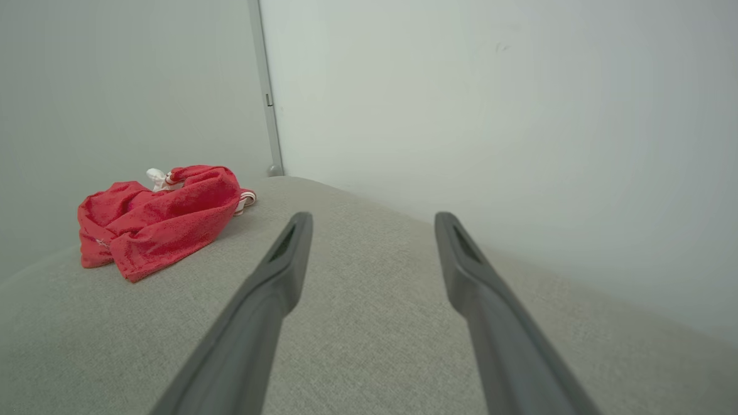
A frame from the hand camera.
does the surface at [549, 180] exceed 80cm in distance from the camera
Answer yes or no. No.
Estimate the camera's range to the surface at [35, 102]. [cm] 53.0cm.
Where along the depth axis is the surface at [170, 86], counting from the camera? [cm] 69.8cm.
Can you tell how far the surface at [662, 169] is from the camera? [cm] 39.5cm.
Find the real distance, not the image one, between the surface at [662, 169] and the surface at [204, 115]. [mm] 923mm.
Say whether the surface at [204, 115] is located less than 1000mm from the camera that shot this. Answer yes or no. Yes.
